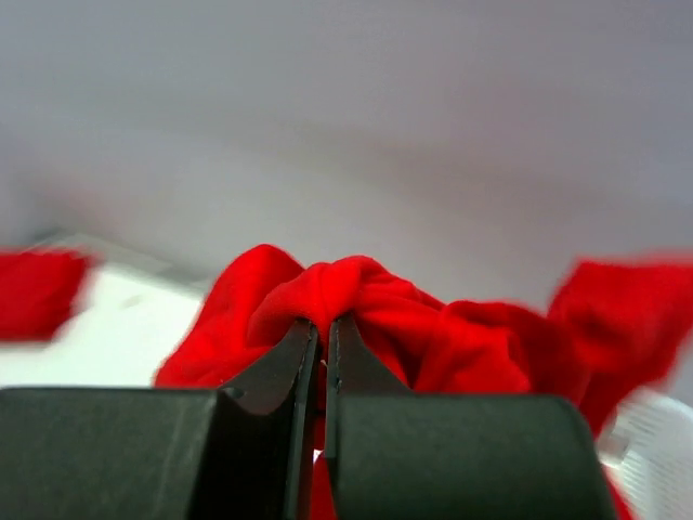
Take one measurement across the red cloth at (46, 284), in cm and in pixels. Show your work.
Real size ≈ 15.9 cm
Opposite edges: (46, 250), (46, 340)
Size in pixels = 340 − 250 = 90 px
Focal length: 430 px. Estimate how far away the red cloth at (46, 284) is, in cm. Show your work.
Distance = focal length × real size ÷ size in pixels = 430 × 15.9 ÷ 90 = 76.0 cm
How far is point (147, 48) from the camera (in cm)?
47.9
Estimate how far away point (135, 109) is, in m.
0.558
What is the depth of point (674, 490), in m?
0.559
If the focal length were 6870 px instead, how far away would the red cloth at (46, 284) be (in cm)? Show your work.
Distance = focal length × real size ÷ size in pixels = 6870 × 15.9 ÷ 90 = 1213.7 cm
